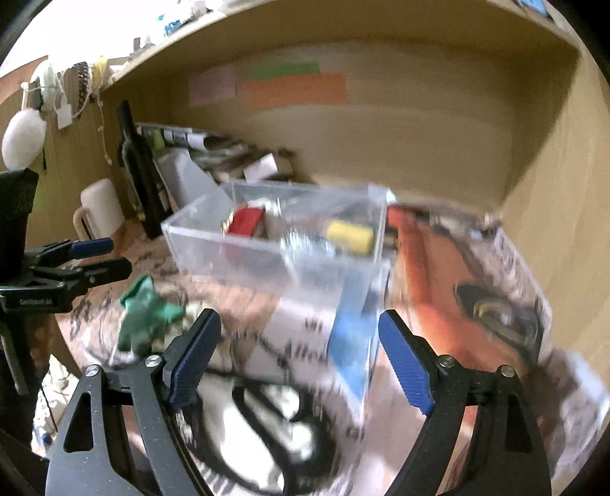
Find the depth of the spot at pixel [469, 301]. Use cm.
22.9 cm
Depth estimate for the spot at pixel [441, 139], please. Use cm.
31.7 cm
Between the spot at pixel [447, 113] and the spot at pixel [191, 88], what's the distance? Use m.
0.558 m
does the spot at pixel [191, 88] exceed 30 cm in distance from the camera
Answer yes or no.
Yes
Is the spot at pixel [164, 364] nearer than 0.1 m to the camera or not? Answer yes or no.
Yes
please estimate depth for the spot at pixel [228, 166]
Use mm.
405 mm
